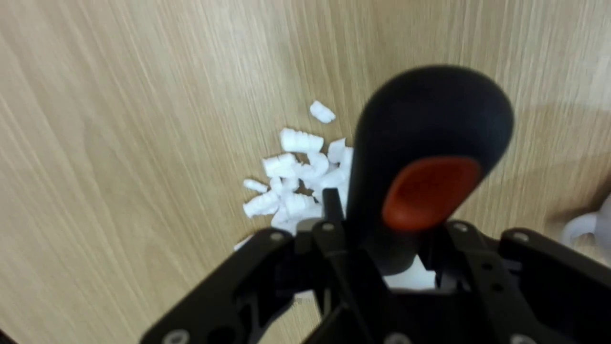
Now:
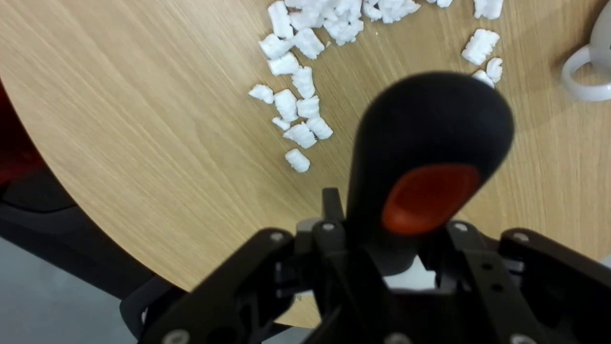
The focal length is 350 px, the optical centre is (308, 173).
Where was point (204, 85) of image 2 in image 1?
[112, 82]
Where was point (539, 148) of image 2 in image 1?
hidden
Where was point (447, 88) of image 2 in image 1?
on the gripper
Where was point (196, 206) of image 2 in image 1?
[54, 233]
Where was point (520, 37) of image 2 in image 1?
[524, 175]
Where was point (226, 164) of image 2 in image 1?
[113, 193]
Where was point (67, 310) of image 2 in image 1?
out of view
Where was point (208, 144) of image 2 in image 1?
[96, 159]
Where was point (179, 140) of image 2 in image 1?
[55, 139]
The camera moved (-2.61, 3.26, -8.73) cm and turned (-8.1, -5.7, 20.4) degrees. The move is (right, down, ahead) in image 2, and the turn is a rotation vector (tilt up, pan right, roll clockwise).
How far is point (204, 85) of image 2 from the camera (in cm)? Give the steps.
Match in image 1: (112, 82)
Lens distortion: small
Corrected for the turn = (112, 82) rotated by (8.1, 5.7, -20.4) degrees = (122, 102)
Parallax in x = 122 − 204 = -82 px
Pixels from centre = 122 − 308 = -186 px
Depth = (focal length × move right − pixels from centre × move ahead) ÷ parallax = (350 × (-2.61) − (-186) × (-8.73)) ÷ (-82) = (-913.5 − 1623.78) ÷ (-82) = -2537.28 ÷ (-82) = 30.9 cm
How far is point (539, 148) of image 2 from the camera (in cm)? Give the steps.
Match in image 1: hidden, so can't triangulate
Depth ≈ 42.5 cm
